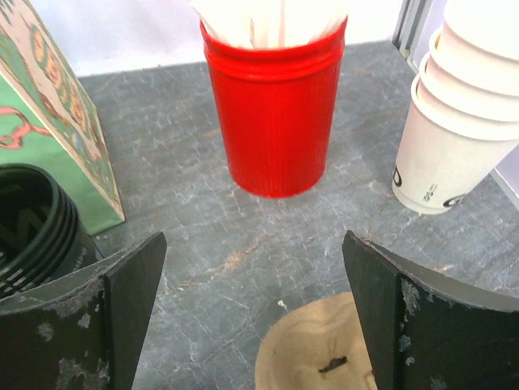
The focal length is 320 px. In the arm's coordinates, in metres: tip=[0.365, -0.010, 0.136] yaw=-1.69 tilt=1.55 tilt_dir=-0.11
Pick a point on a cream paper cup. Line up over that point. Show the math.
Cream paper cup: at (448, 153)
Where the gripper would land: (264, 324)
Gap right in the picture ~ 0.139 m
Gap up in the picture ~ 0.089 m
Picture right, in the arm's axes = (cos(yaw), sin(yaw)) = (cos(-1.69), sin(-1.69)) = (-0.119, -0.993)
Picture up, in the arm's axes = (-sin(yaw), cos(yaw)) = (0.993, -0.119)
Move = gap right * picture right + gap up * picture up = 0.139 * (-0.119, -0.993) + 0.089 * (0.993, -0.119) = (0.072, -0.149) m
Target = tip + move = (0.365, -0.010) + (0.072, -0.149) = (0.437, -0.159) m
Length of the move = sqrt(0.072**2 + (-0.149)**2) = 0.165 m
Lined up before moving (within 0.02 m)? 0.165 >= 0.02, so no
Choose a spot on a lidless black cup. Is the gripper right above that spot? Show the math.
Lidless black cup: at (45, 244)
Where the gripper would land: (264, 324)
Gap right in the picture ~ -0.115 m
Gap up in the picture ~ 0.010 m
Picture right, in the arm's axes = (cos(yaw), sin(yaw)) = (cos(-1.69), sin(-1.69)) = (-0.119, -0.993)
Picture up, in the arm's axes = (-sin(yaw), cos(yaw)) = (0.993, -0.119)
Move = gap right * picture right + gap up * picture up = -0.115 * (-0.119, -0.993) + 0.010 * (0.993, -0.119) = (0.024, 0.113) m
Target = tip + move = (0.365, -0.010) + (0.024, 0.113) = (0.389, 0.103) m
Length of the move = sqrt(0.024**2 + 0.113**2) = 0.116 m
Lined up (within 0.02 m)? 0.116 >= 0.02, so no
